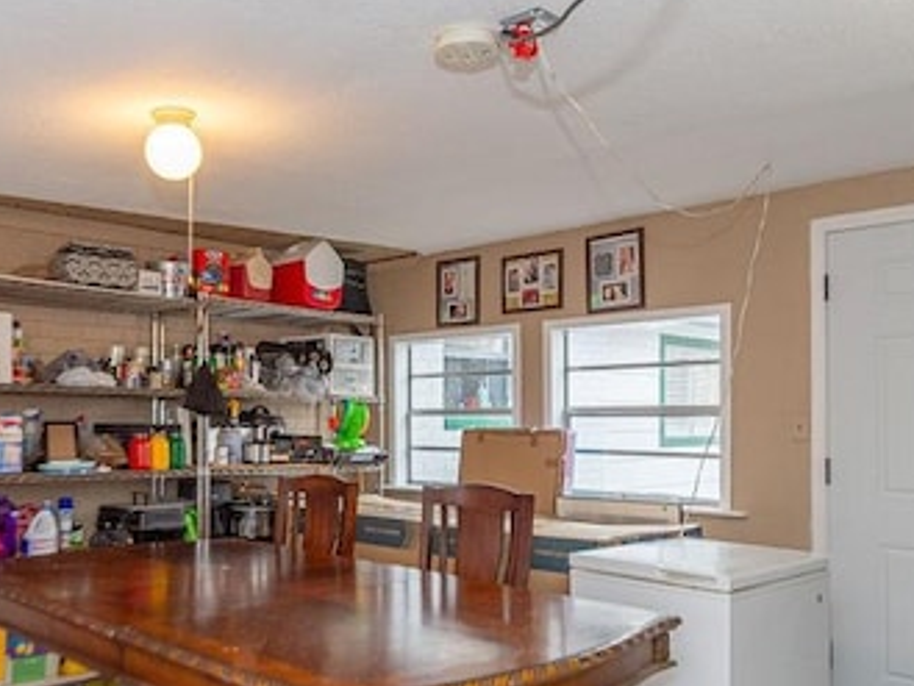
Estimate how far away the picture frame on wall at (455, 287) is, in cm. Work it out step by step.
Opposite edges: (457, 258), (457, 326)
Actual span: about 38.7 cm
Apparent span = 326 - 258 = 68 px
Focal length: about 900 px
Depth = focal length * actual span / apparent span = 900 * 38.7 / 68 = 512.2 cm
